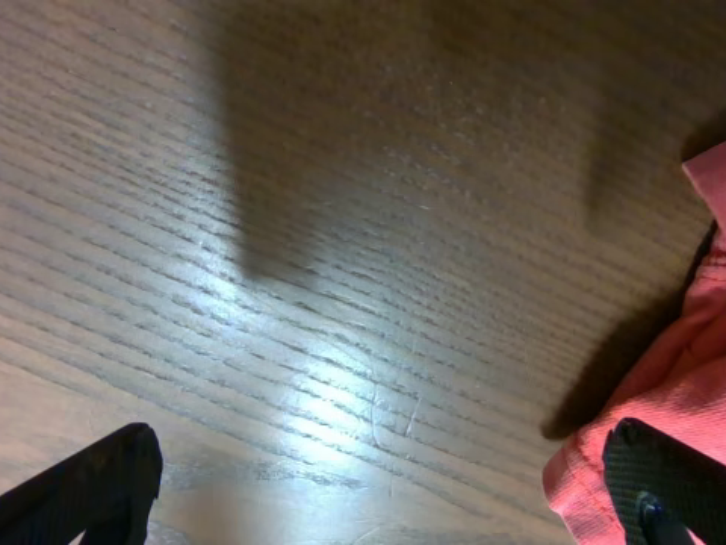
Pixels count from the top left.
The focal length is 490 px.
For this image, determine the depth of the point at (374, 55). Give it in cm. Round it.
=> It's about 11 cm away.
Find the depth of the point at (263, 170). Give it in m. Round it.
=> It's 0.12 m away.
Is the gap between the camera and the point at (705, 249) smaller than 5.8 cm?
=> no
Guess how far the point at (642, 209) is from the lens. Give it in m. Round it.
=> I'd estimate 0.12 m.
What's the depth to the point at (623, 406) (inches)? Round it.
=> 5 in.
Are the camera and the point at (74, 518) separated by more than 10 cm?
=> no
